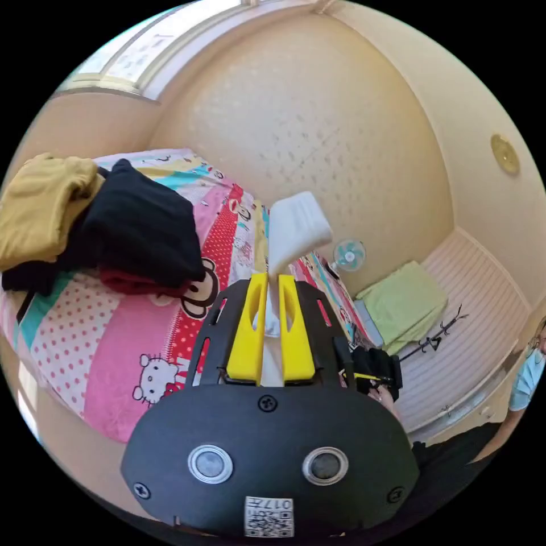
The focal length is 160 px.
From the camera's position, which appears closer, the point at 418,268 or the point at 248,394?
the point at 248,394

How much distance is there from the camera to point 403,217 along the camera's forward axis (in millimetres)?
1741

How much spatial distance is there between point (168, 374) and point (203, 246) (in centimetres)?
42.8

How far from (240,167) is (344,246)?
1428 mm

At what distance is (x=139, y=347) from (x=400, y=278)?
3156 millimetres

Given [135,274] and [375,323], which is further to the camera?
[375,323]

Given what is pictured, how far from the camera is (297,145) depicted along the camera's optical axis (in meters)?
1.222

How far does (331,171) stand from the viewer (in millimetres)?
1399

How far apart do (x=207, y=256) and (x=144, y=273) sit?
0.884 feet

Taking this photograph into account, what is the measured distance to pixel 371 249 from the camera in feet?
6.822

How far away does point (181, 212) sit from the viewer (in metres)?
0.369

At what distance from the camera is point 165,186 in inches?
15.34

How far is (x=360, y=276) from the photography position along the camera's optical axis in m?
2.391

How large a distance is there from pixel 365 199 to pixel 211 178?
1682mm

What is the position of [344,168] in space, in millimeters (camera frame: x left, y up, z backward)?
(-739, 1174, -1368)

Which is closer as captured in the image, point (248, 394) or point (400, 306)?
point (248, 394)

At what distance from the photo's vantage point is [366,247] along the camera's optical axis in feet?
6.658

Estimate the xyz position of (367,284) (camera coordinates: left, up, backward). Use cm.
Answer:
(-162.0, -8.8, -252.5)

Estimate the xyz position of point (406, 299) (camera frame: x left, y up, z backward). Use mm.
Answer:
(-2097, -324, -2037)

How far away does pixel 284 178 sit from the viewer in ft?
4.712

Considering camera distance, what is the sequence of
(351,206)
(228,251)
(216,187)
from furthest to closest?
(351,206) → (216,187) → (228,251)

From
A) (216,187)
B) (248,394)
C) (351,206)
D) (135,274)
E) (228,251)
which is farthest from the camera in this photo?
(351,206)

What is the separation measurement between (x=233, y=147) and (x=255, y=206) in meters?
0.674
